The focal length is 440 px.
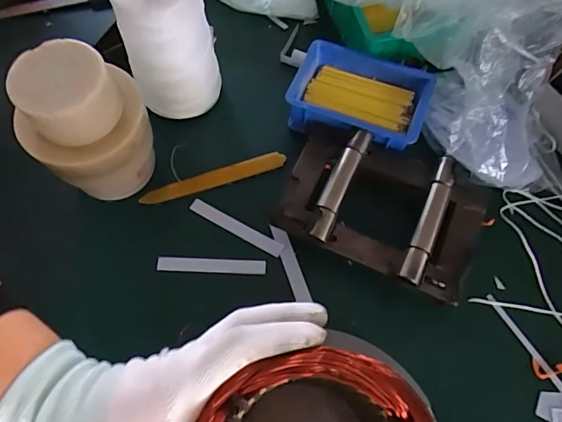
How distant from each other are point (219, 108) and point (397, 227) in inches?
10.18

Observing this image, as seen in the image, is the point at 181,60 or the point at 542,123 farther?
the point at 542,123

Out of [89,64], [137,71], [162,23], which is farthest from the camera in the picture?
[137,71]

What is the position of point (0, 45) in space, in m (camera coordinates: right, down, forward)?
(-0.361, -0.213, 0.561)

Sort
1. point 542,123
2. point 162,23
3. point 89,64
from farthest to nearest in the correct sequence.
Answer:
point 542,123 > point 162,23 > point 89,64

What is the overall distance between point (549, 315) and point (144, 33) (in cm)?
47.9

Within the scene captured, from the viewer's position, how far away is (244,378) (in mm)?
242

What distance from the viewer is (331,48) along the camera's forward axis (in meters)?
0.505

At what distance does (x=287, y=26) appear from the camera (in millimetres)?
582

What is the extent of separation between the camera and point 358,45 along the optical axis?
496 mm

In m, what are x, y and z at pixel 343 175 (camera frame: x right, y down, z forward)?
(0.062, -0.036, 0.434)

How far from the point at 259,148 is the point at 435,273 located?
23.6 cm

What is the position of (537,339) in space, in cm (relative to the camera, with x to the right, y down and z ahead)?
(24.7, 12.3, 41.9)

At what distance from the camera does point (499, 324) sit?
428mm

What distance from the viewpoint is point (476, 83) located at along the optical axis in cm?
39.9

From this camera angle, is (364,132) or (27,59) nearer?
(27,59)

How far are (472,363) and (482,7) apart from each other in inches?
12.84

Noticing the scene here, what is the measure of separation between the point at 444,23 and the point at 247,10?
11.03 inches

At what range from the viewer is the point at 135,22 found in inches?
15.89

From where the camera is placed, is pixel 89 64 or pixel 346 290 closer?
pixel 89 64

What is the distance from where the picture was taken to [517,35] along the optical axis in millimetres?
405

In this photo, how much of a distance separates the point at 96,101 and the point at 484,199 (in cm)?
38.5

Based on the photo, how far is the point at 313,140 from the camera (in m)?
0.487
